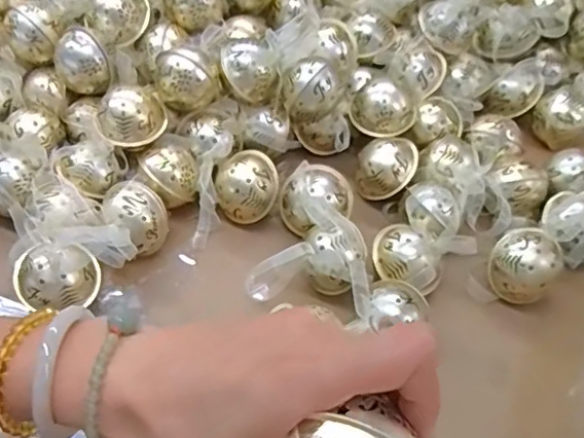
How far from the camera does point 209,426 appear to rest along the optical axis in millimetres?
206

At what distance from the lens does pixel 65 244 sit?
0.42 m

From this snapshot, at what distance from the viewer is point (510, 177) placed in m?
0.55

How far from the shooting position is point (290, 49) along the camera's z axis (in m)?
0.55

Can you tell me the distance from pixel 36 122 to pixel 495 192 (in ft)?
1.31

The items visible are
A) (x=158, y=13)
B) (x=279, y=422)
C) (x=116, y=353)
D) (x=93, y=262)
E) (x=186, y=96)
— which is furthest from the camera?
(x=158, y=13)

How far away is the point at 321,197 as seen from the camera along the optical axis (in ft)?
1.66

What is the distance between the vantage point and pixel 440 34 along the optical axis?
62.9 centimetres

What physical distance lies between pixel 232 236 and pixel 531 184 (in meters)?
0.26

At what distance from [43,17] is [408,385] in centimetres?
48.9

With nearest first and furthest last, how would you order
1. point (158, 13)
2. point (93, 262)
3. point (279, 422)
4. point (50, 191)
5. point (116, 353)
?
point (279, 422) < point (116, 353) < point (93, 262) < point (50, 191) < point (158, 13)

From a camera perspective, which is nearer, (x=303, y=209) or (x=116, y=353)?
(x=116, y=353)

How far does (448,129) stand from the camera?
0.59 meters

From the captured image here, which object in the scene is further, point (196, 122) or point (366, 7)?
point (366, 7)

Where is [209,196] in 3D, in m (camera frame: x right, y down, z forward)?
(-0.072, -0.019, 0.528)

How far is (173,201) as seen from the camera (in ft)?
1.71

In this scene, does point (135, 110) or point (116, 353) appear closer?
point (116, 353)

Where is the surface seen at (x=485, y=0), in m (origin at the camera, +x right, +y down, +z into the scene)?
(0.201, -0.227, 0.686)

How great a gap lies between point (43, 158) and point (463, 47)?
41.6 centimetres

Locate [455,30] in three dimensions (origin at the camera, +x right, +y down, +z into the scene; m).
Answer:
(0.156, -0.180, 0.626)

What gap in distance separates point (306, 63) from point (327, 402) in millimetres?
379

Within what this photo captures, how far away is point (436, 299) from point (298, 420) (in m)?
0.34

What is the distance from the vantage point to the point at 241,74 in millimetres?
539
